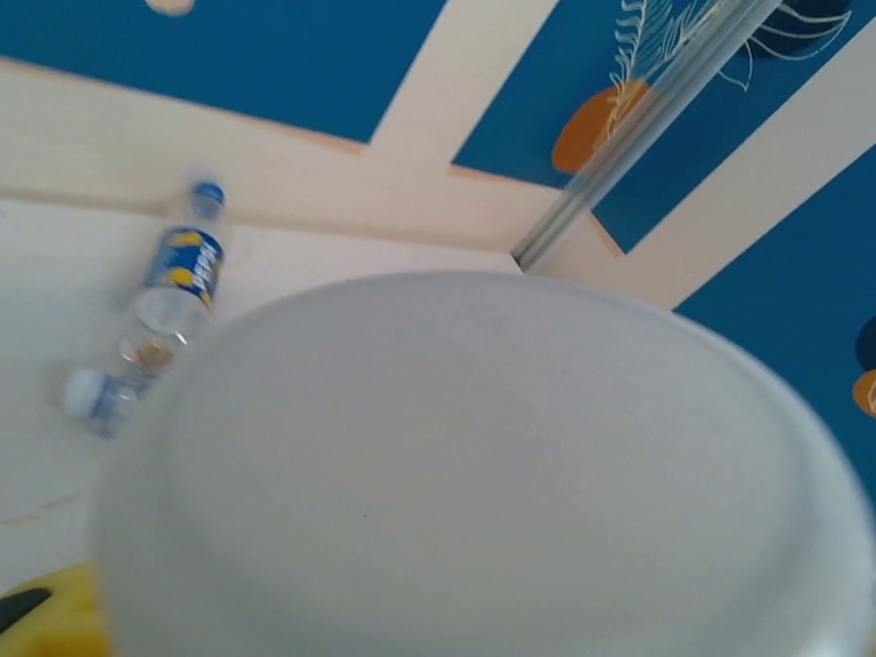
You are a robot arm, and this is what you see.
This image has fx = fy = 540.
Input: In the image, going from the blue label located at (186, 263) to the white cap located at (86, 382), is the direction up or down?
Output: Down
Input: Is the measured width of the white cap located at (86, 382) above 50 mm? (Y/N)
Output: N
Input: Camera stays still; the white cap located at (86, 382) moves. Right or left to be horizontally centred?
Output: Right
